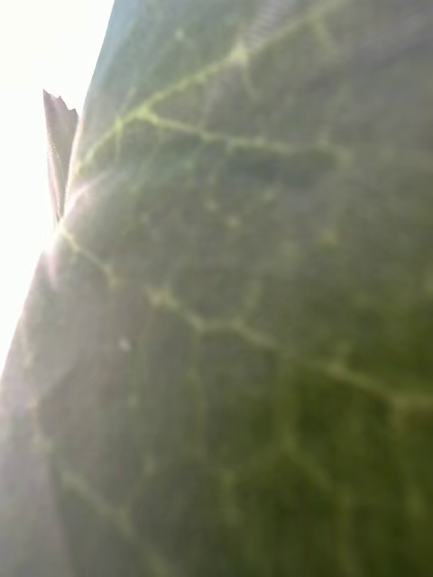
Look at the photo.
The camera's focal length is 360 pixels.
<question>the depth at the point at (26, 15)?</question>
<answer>approx. 19.2 cm</answer>
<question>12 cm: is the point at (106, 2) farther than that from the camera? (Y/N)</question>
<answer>Y</answer>
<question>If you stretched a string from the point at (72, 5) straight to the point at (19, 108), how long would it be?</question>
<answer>approx. 6.4 cm</answer>
